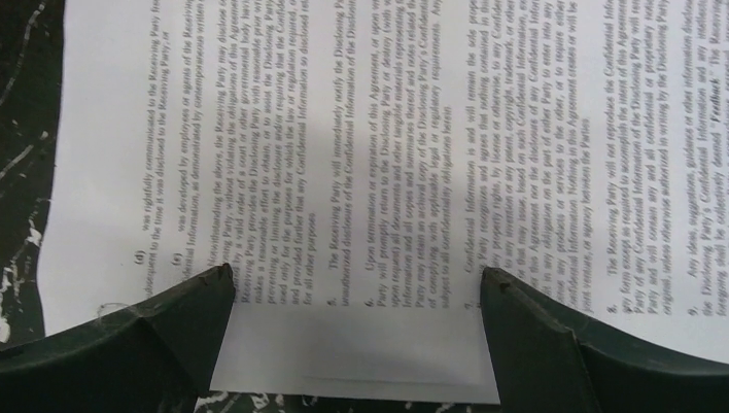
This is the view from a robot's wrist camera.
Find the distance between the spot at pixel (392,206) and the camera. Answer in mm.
About 156 mm

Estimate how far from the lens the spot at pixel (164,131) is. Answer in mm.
About 167 mm

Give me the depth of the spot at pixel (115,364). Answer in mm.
About 82 mm

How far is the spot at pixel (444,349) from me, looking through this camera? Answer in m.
About 0.150 m

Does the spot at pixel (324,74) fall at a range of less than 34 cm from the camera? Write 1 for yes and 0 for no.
1

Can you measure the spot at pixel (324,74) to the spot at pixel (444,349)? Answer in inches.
About 4.2 in

